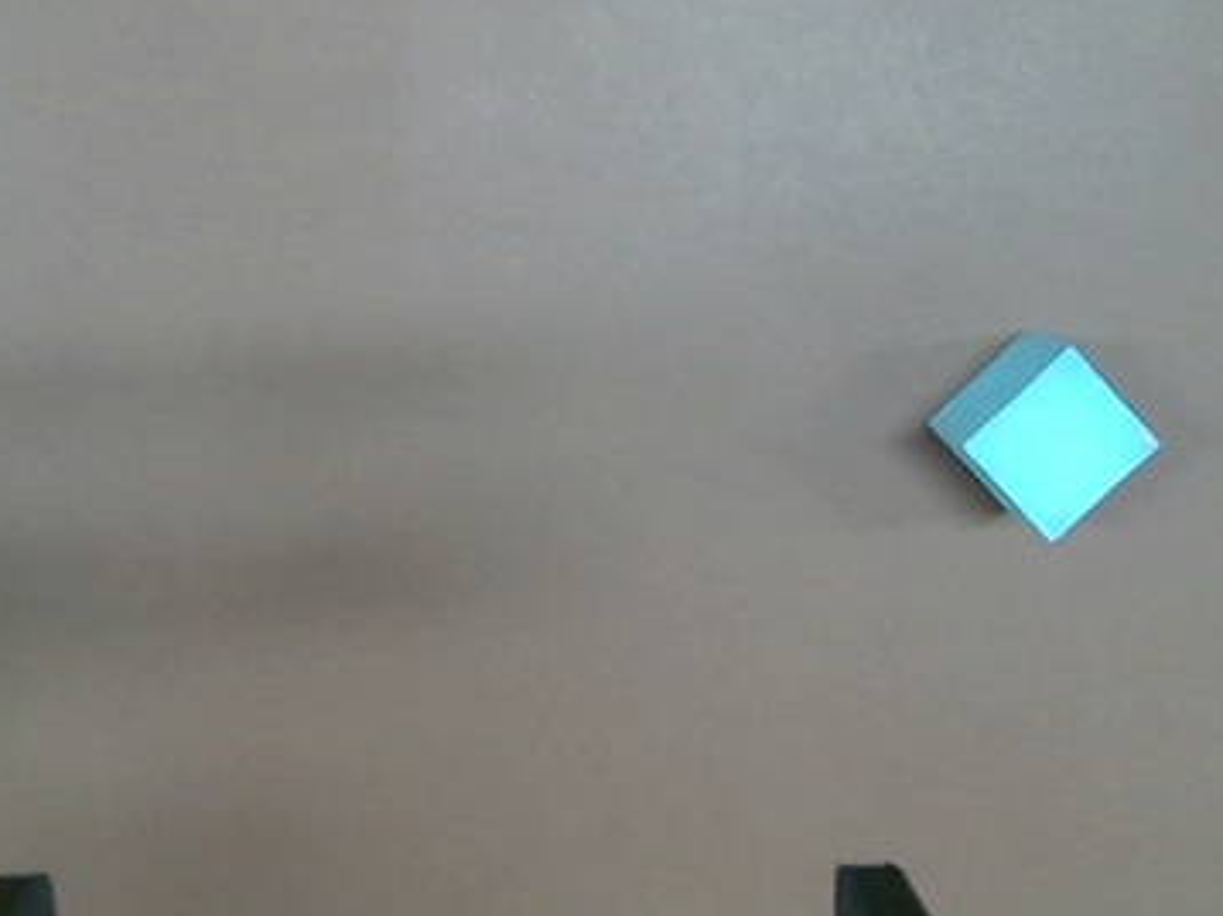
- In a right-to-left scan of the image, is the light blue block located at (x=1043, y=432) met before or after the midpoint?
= before
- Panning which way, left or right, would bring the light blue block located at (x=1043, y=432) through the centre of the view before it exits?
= right
